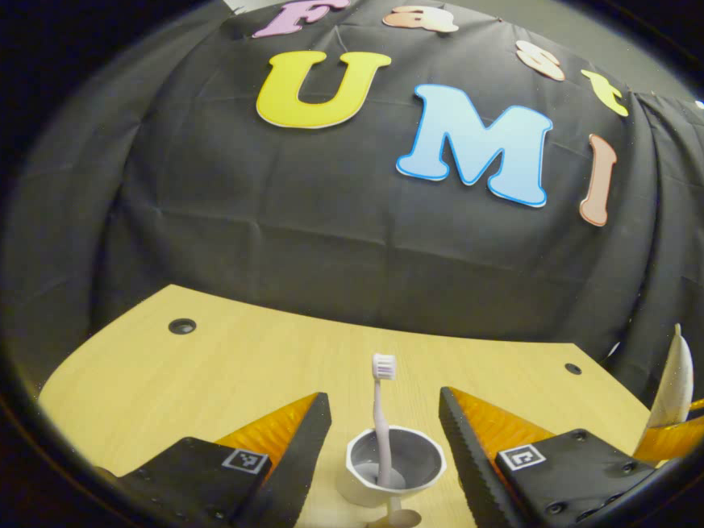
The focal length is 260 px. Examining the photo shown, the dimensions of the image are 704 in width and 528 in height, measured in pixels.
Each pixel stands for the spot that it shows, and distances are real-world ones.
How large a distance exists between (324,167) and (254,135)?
0.727 feet

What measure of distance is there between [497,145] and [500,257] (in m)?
0.362

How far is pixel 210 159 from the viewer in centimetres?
57.0

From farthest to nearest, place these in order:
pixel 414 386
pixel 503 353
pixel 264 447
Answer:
pixel 503 353
pixel 414 386
pixel 264 447

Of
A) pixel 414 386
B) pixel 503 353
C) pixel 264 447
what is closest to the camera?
pixel 264 447

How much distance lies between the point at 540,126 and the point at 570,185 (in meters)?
0.230

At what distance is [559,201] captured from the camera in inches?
22.78

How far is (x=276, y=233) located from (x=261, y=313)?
8.79 inches

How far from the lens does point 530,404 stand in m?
0.317

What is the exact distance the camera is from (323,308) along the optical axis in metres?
0.659

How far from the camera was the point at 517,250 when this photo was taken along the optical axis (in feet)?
2.036

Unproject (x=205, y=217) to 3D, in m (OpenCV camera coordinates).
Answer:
(-0.397, -0.145, 0.606)

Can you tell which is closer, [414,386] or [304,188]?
[414,386]

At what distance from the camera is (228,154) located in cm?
56.9

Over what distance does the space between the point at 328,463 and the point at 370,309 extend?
471 mm

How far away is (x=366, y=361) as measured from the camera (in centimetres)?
43.8

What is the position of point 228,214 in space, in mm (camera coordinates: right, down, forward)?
(-321, -146, 606)

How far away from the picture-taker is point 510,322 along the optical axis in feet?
2.181

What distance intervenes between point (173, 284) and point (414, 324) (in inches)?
26.90

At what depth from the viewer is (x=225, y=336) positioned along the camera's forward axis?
0.434 m

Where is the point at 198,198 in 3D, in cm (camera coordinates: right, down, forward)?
(-42.0, -20.3, 59.4)

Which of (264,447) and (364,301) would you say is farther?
(364,301)
